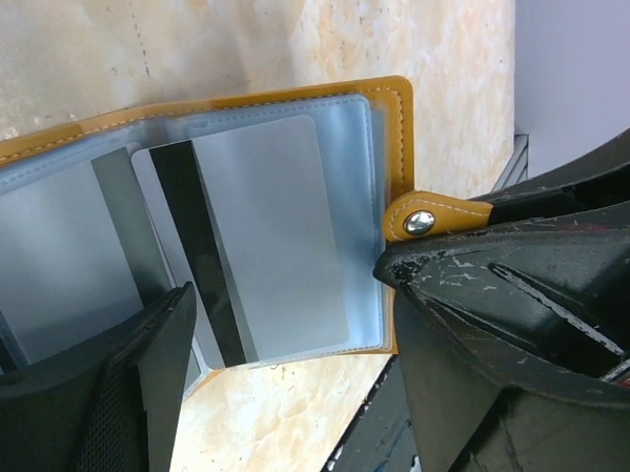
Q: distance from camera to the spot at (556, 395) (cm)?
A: 6.4 cm
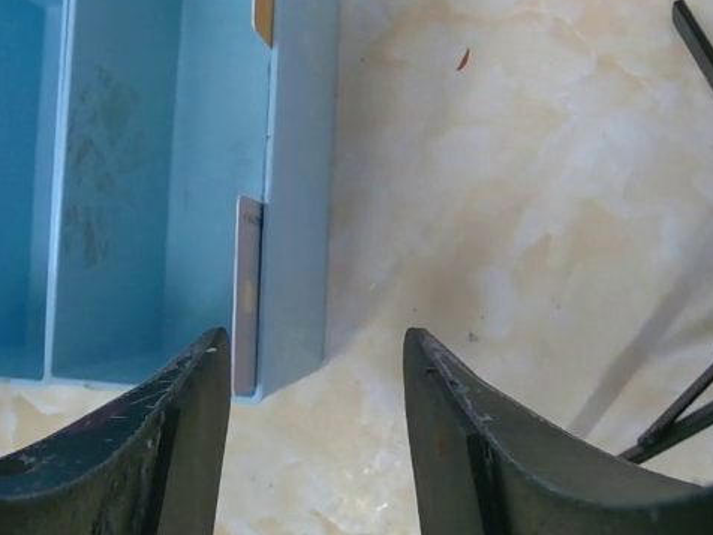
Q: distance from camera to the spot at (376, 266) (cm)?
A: 25.1 cm
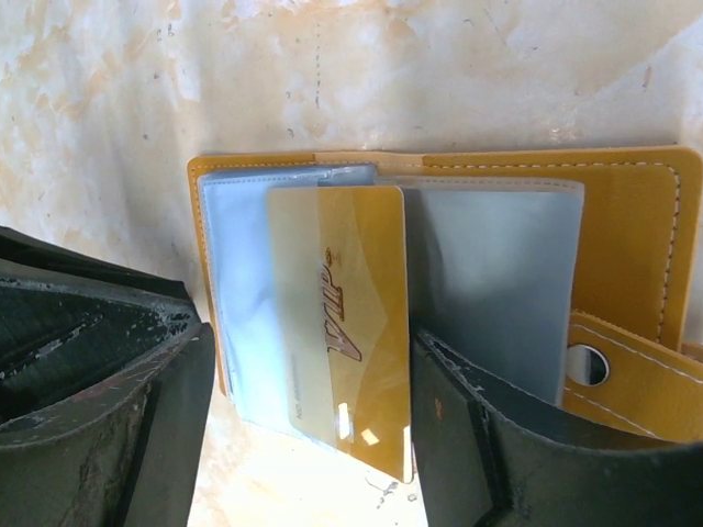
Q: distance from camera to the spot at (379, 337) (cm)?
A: 12.9 cm
